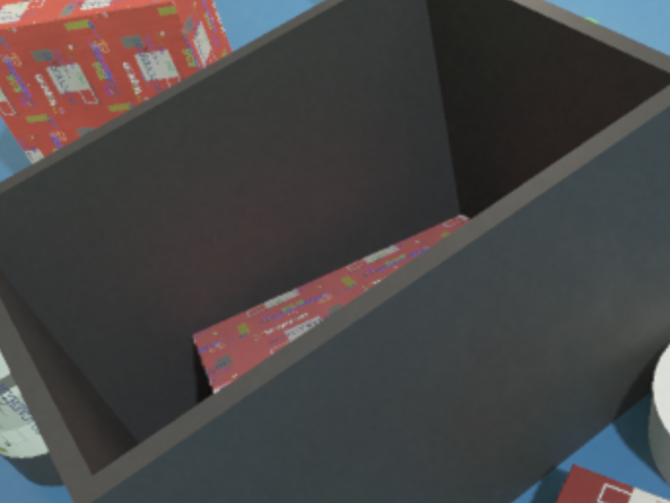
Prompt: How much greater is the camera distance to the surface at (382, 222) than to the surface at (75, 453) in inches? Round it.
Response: 11 in

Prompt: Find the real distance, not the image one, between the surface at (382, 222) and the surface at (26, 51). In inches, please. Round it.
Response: 10 in

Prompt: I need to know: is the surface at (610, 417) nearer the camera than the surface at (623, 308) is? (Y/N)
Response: N

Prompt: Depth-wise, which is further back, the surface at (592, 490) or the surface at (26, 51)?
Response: the surface at (26, 51)

